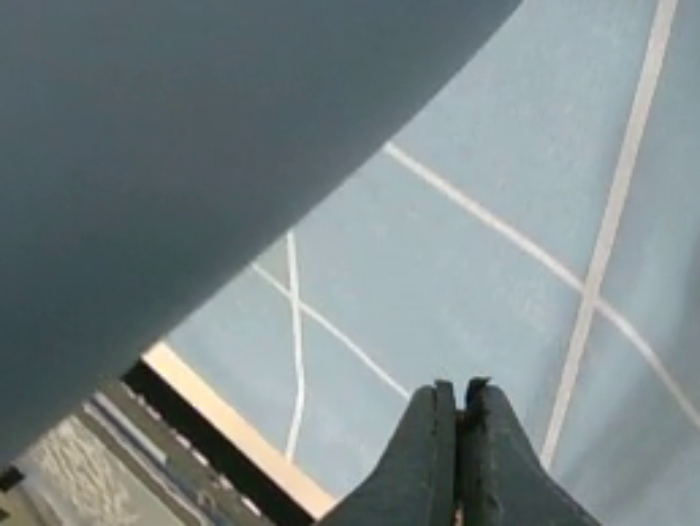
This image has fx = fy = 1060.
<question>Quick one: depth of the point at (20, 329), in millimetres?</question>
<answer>75</answer>
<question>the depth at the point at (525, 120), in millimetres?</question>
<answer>165</answer>
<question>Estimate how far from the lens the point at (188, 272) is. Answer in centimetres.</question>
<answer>8.8</answer>
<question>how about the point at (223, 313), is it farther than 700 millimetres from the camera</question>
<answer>no</answer>
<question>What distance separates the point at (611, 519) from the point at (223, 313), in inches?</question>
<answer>5.8</answer>
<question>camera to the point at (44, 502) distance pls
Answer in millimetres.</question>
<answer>1043</answer>
